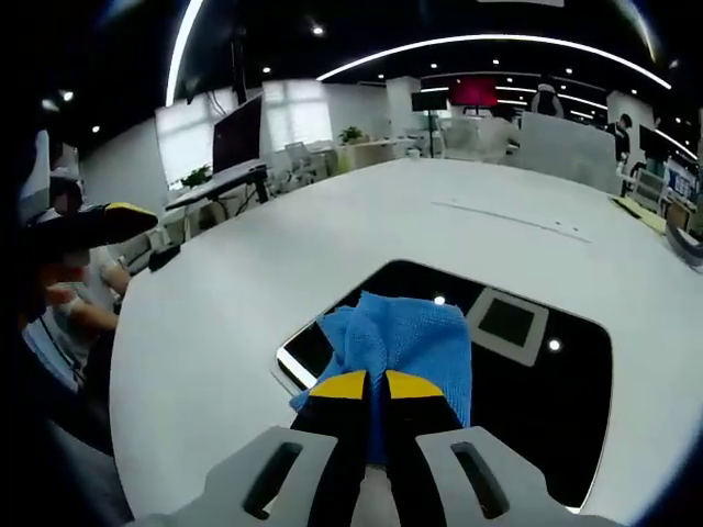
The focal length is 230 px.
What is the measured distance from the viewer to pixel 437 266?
8.99 inches

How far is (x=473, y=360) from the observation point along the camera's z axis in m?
0.127

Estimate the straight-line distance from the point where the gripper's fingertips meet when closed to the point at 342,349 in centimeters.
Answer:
2.6

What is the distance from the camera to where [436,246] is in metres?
0.263

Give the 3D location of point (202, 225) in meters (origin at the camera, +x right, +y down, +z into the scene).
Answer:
(-2.152, -0.575, 2.446)

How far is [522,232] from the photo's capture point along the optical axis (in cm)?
26.4

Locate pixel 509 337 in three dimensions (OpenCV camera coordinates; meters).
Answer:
(0.100, 0.048, 0.134)

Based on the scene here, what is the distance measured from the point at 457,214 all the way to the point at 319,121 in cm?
508.8

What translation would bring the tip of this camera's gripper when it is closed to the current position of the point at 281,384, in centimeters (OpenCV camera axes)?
(-6.9, 2.4, 0.8)

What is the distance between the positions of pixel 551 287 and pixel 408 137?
165.71 inches

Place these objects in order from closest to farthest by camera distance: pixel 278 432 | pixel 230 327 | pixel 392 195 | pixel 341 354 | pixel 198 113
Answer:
pixel 278 432 → pixel 341 354 → pixel 230 327 → pixel 392 195 → pixel 198 113

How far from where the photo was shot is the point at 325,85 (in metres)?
3.939

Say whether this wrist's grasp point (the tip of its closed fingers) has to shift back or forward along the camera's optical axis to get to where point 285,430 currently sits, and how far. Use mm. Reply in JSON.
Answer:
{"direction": "back", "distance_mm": 71}

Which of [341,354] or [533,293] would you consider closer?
[341,354]

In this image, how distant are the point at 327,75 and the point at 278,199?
5023 mm

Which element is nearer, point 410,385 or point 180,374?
point 410,385

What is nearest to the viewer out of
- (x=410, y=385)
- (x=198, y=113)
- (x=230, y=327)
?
(x=410, y=385)

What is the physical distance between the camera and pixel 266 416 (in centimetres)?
11.5

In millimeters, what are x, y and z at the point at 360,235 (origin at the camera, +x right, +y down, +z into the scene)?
(-7, -46, 316)

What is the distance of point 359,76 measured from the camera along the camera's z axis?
4107mm

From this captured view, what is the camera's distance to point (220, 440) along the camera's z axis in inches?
3.75

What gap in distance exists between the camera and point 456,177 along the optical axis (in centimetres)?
57.1

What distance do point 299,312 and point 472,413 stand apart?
160mm

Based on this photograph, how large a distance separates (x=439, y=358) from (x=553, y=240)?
261 mm

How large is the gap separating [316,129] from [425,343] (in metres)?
5.215

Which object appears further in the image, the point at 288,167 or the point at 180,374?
the point at 288,167

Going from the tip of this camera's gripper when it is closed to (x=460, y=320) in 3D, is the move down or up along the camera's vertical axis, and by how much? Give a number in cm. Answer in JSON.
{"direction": "up", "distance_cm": 2.6}
